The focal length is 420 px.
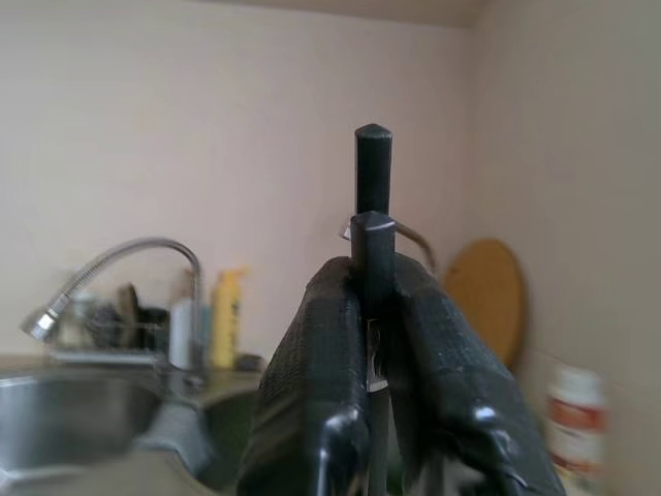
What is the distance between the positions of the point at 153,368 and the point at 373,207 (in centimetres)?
74.8

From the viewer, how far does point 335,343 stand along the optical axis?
6.3cm

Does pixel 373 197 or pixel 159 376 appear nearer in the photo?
pixel 373 197

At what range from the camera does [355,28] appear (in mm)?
849

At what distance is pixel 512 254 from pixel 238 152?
0.536m

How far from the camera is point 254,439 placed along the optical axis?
0.063 meters

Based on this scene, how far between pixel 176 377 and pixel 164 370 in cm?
4.0

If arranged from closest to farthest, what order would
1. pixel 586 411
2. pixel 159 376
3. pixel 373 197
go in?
1. pixel 373 197
2. pixel 586 411
3. pixel 159 376

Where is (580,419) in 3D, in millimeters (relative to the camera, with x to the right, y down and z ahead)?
(252, 178, 421)

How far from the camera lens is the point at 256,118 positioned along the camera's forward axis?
0.828 metres

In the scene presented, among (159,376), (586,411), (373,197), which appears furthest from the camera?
(159,376)

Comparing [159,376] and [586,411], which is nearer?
[586,411]

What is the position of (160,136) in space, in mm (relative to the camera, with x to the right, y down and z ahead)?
(-336, -209, 820)

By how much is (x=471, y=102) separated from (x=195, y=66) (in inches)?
21.88

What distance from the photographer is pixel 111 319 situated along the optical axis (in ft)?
2.428

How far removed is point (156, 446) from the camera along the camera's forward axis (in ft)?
1.610

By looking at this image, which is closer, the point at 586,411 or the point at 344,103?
the point at 586,411

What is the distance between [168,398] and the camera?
61.7 cm

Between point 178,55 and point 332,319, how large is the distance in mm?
902

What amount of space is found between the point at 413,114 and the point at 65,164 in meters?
0.697

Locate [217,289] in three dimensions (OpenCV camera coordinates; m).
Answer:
(-0.210, 0.086, 0.771)

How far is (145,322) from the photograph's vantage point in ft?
2.447

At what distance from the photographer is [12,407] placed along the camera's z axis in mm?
623
